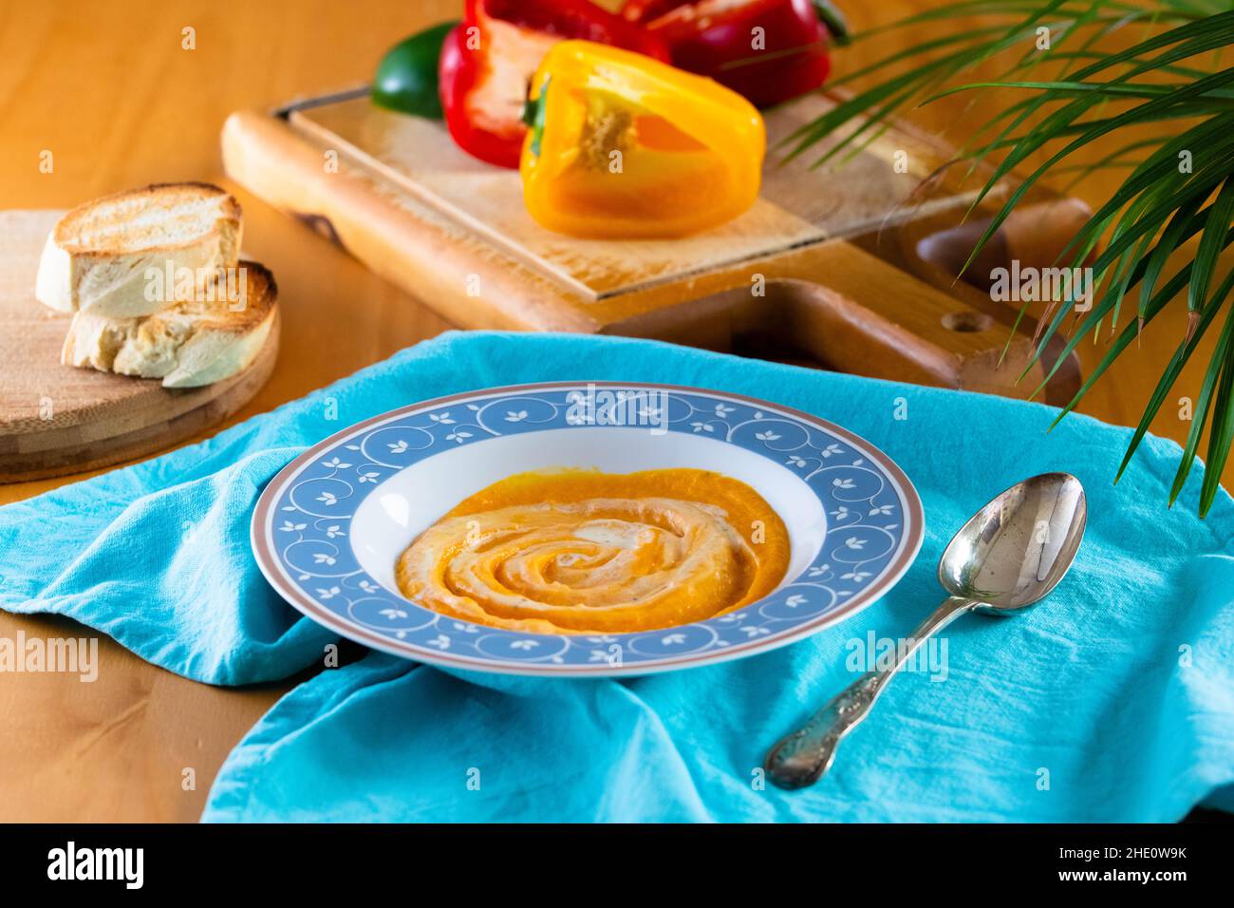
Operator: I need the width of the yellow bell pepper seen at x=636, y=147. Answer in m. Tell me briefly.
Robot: Just about 0.079 m.
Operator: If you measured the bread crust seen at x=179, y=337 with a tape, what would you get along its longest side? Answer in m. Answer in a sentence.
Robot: I'd put the bread crust seen at x=179, y=337 at 0.085 m.
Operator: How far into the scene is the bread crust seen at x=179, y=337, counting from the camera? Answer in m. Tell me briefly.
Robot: Somewhere near 0.904 m.
